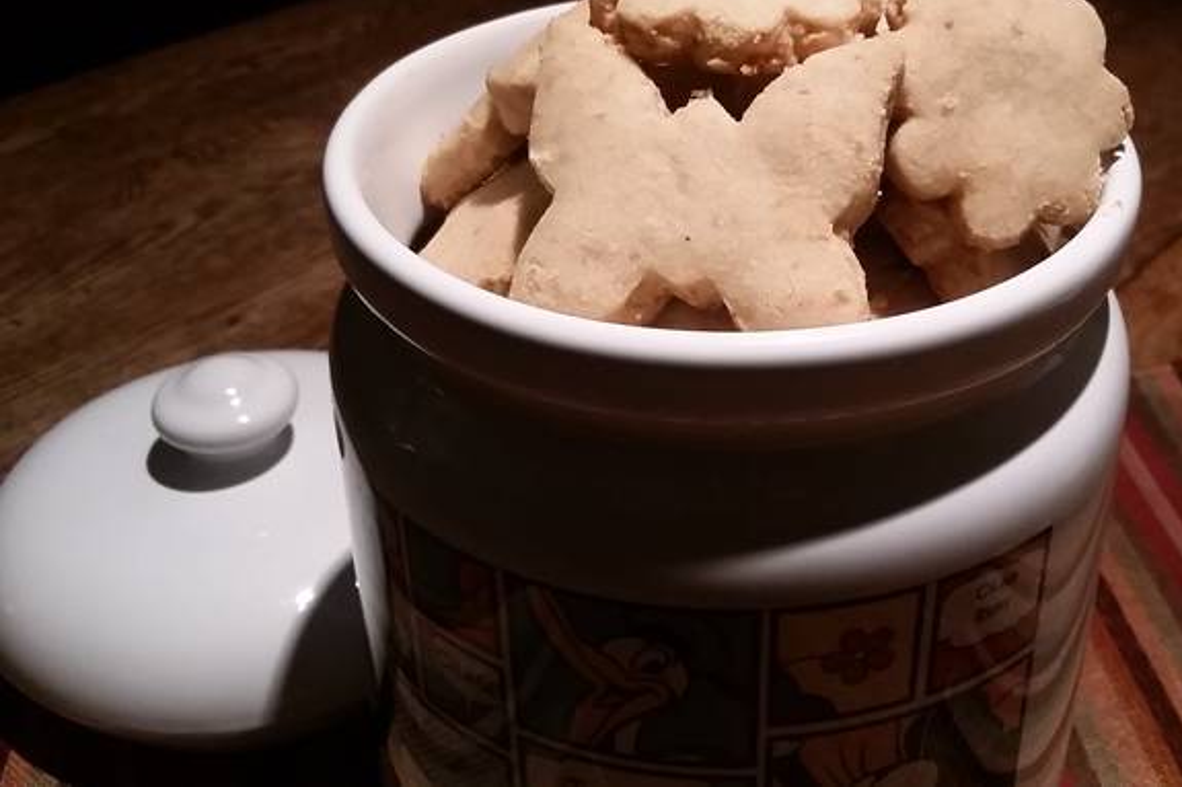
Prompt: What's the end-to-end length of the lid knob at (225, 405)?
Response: 33 mm

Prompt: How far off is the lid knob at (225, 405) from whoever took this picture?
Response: 495 mm

